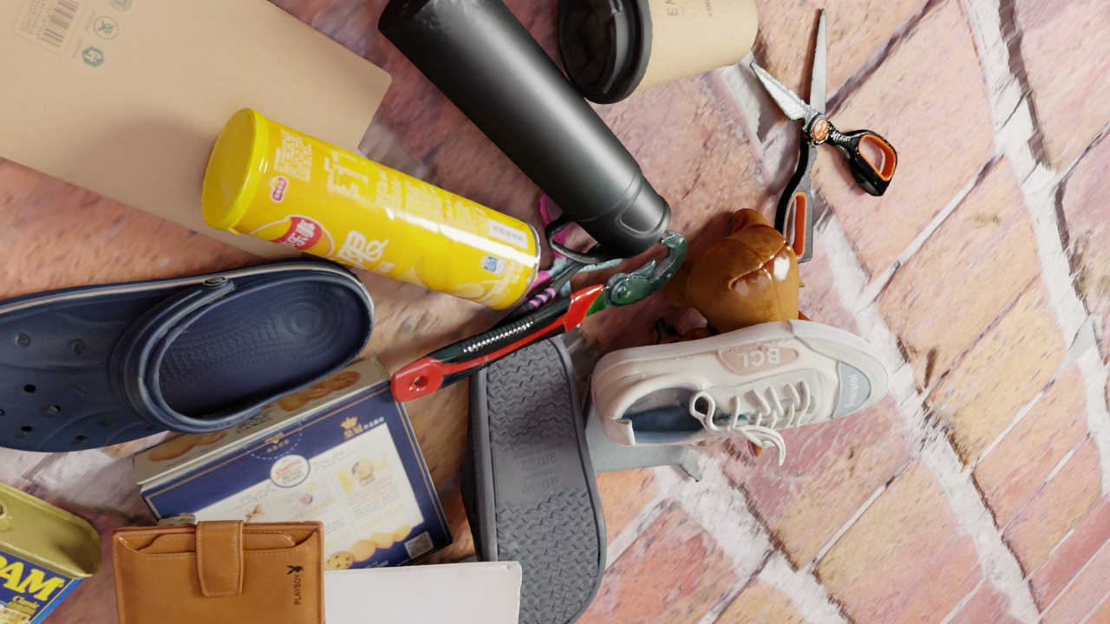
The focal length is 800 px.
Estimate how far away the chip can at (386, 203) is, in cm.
51.6
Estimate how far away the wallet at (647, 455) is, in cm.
72.0
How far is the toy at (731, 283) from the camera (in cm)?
71.2
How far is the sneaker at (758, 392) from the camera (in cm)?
62.5
